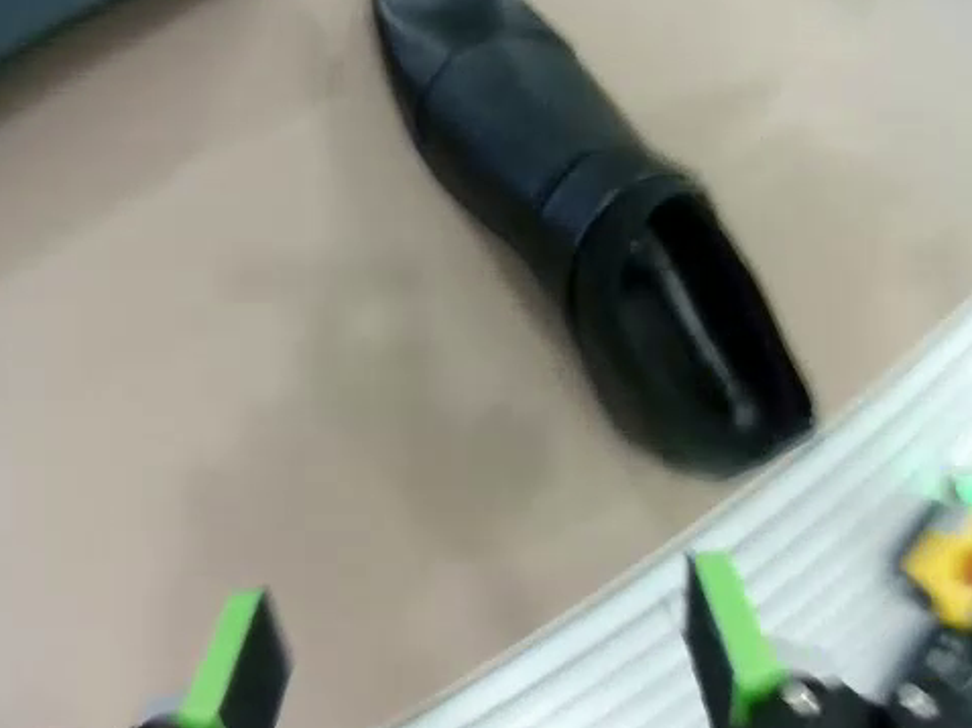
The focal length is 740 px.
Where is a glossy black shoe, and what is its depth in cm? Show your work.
Pixel: (515, 129)
Endpoints: (519, 251), (654, 152)
Apparent size = √((654 - 519)² + (251 - 152)²) = 167 px
Real size ≈ 6.5 cm
Distance = focal length × real size / apparent size = 740 × 6.5 / 167 = 28.8 cm
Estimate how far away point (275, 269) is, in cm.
31.7
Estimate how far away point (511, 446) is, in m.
0.34
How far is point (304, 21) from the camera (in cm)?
31.4
